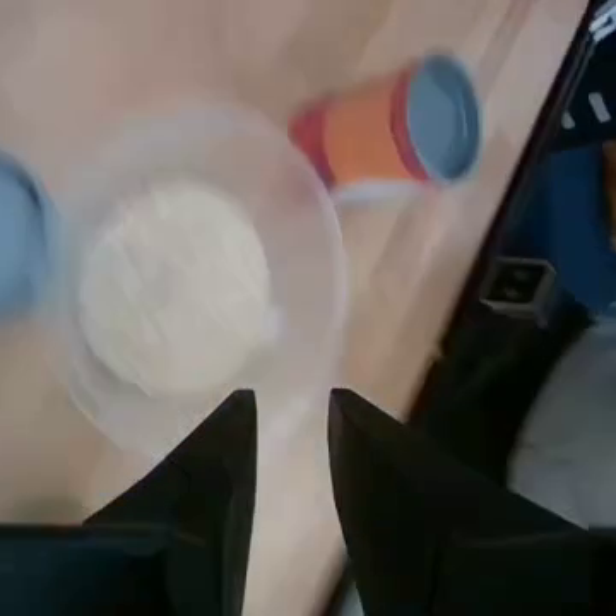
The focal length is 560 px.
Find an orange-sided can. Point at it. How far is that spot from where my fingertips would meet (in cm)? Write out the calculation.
Where the fingertips would meet: at (289, 410), depth: about 11.0 cm
Orange-sided can: at (387, 137), depth: about 27.3 cm
Ahead = object depth - fingertip depth = 27.3 - 11.0 = 16.3 cm
Right of the fingertips: about 6.4 cm
Down from the fingertips: about -10.6 cm
Total distance = sqrt(ahead^2 + right^2 + down^2) = sqrt(16.3^2 + 6.4^2 + (-10.6)^2) = 20.5 cm
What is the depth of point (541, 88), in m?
0.505
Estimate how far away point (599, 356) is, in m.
0.648
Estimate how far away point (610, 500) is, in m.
0.526
